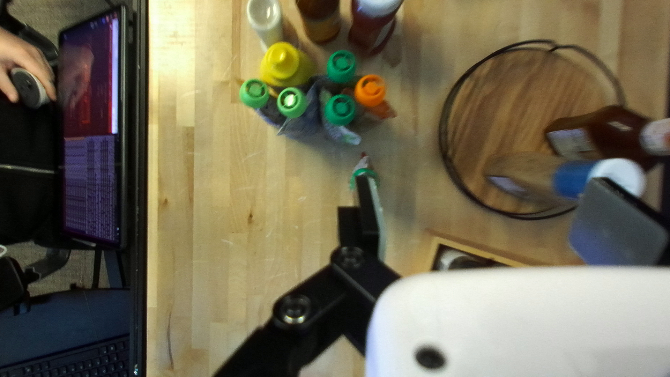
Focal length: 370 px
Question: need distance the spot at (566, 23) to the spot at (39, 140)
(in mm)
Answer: 986 millimetres

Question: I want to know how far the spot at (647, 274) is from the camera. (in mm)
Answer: 88 millimetres

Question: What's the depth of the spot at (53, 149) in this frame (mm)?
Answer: 765 millimetres

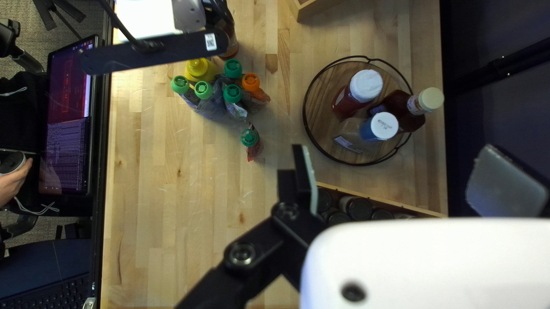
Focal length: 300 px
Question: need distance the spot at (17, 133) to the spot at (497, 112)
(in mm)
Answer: 1295 millimetres

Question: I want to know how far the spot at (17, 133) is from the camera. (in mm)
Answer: 864 millimetres

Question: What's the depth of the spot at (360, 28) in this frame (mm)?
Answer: 705 millimetres

